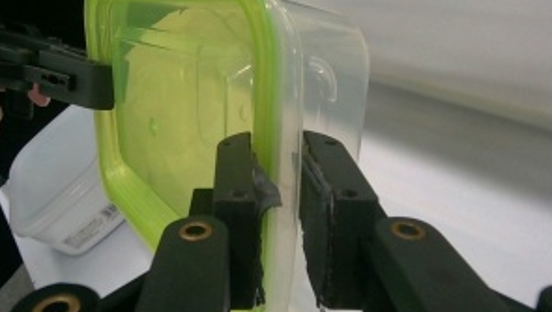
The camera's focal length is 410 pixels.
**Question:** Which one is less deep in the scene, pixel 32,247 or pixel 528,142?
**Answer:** pixel 528,142

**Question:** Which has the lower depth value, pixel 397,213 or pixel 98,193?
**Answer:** pixel 397,213

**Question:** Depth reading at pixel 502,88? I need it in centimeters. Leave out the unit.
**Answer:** 24.7

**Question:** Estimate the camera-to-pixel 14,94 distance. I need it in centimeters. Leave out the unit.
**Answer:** 22.4

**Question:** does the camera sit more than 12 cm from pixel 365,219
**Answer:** No

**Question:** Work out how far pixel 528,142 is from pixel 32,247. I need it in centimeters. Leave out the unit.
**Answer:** 43.0

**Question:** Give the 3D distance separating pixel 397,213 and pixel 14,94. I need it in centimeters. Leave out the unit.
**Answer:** 23.8

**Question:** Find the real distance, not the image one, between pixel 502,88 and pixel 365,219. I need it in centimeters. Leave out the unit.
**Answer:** 21.4

